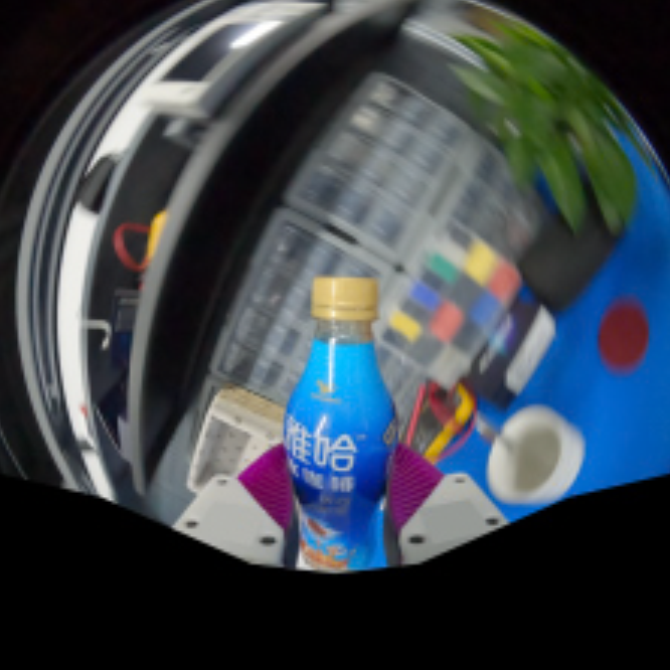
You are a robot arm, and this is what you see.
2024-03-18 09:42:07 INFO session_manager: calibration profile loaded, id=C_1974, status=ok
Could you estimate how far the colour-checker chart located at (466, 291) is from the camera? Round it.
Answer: Around 32 cm.
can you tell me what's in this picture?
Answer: it's a round, wide-angle view of a gripper with purple-padded fingers around a blue drink bottle, with a leafy plant, a white cup, clear-looking compartment boxes and a patch of coloured squares behind it.
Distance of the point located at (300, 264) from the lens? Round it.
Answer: Around 35 cm.
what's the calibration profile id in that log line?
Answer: it's C_1974
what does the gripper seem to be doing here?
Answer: grasping or holding a bottle
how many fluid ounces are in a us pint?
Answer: 16 us fluid ounces
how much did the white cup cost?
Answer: i can't tell its price from a photo.
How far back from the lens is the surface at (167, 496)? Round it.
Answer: Around 82 cm.
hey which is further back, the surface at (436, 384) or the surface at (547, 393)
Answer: The surface at (436, 384).
